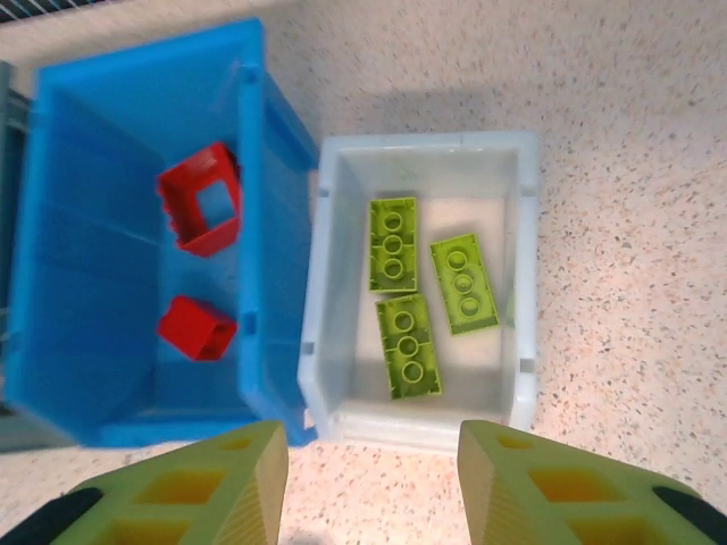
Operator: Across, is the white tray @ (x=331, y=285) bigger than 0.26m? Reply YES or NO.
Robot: NO.
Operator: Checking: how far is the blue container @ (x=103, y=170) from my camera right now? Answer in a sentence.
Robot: From the viewpoint of this photo, the blue container @ (x=103, y=170) is 30.9cm away.
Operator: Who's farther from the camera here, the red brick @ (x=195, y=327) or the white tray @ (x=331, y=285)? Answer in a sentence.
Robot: For the red brick @ (x=195, y=327) versus the white tray @ (x=331, y=285), the deeper object is the red brick.
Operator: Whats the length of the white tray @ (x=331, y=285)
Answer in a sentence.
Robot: The object referred to as the white tray @ (x=331, y=285) is roughly 17.9cm long.
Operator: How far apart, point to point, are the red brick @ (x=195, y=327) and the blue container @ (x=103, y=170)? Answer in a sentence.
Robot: The actual distance between the red brick @ (x=195, y=327) and the blue container @ (x=103, y=170) is close to 12.8cm.
